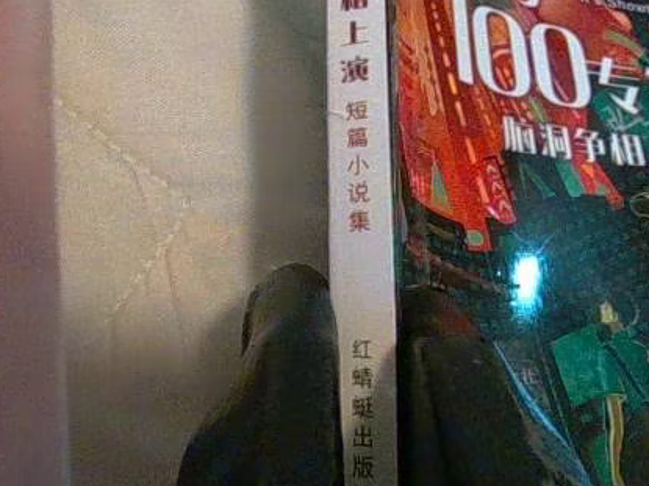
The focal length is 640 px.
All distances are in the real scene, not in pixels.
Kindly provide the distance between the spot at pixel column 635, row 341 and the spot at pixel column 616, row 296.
0.009 meters
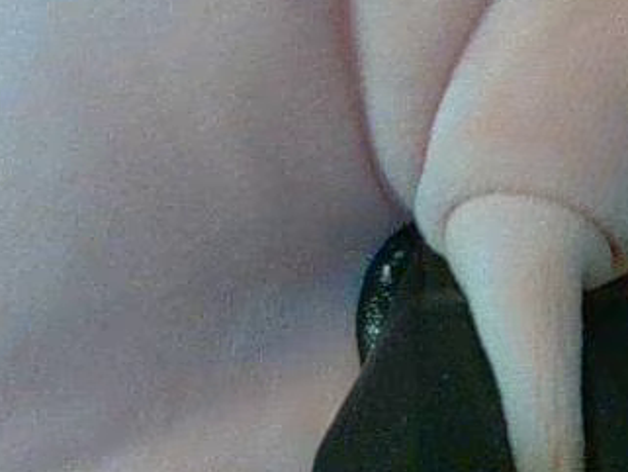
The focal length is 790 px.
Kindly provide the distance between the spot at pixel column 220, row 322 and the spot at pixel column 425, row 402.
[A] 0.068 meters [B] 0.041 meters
[B] 0.041 meters
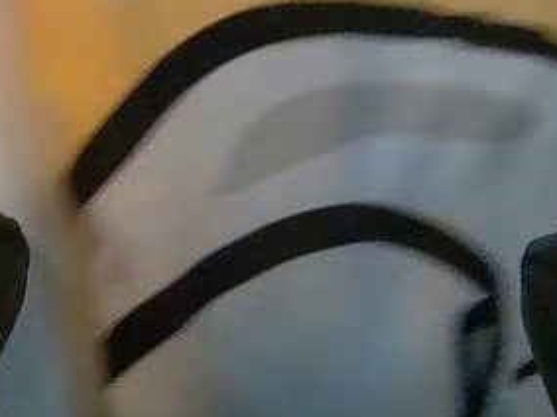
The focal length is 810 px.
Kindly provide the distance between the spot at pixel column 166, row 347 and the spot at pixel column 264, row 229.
0.024 meters
